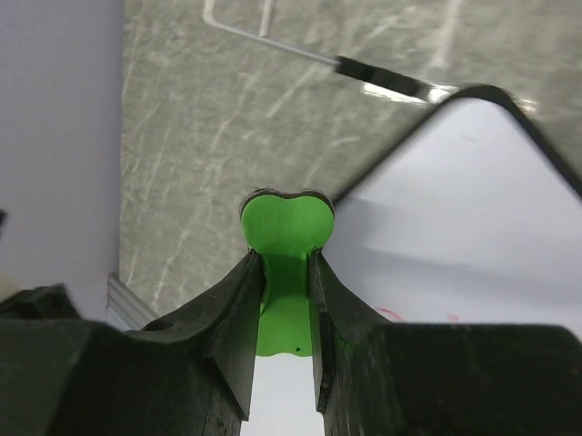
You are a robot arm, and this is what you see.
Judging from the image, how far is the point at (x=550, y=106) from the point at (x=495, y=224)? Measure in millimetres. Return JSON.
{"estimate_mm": 85}

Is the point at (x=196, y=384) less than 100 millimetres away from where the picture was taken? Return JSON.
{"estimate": true}

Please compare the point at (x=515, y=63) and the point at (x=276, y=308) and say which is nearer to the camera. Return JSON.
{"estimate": "point at (x=276, y=308)"}

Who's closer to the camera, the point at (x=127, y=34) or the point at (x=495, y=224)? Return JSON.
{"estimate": "point at (x=495, y=224)"}

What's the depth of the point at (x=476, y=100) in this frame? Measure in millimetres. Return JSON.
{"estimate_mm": 254}

